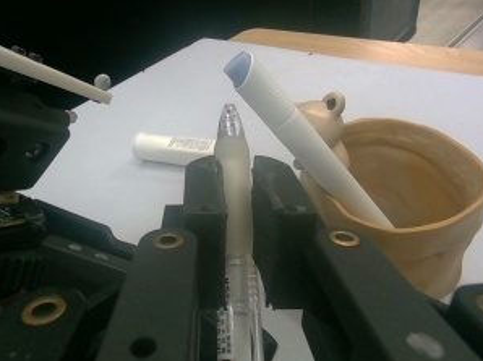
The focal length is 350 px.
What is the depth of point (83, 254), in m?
0.13
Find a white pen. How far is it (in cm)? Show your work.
Pixel: (305, 141)
Endpoints: (295, 157), (320, 136)
Size in the image = sqrt((320 - 295)^2 + (157 - 136)^2) = 33 px
Physical size ≈ 1.2 cm
Depth = focal length * physical size / size in the image = 350 * 1.2 / 33 = 12.7 cm
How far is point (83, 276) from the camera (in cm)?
12.5
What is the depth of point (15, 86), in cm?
12.4
